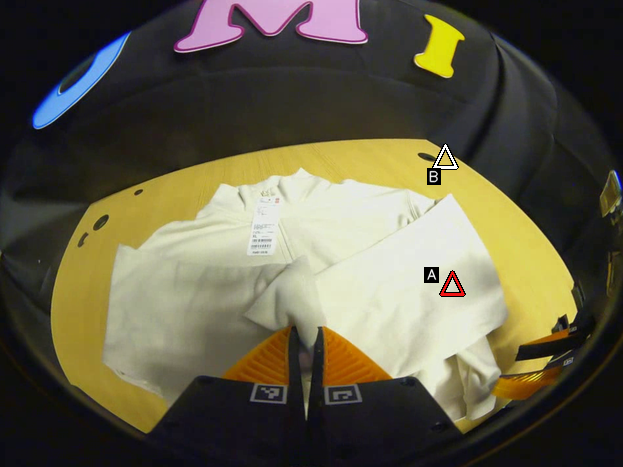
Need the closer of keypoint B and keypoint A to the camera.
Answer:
Keypoint A.
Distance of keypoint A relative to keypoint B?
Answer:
Around 529 mm.
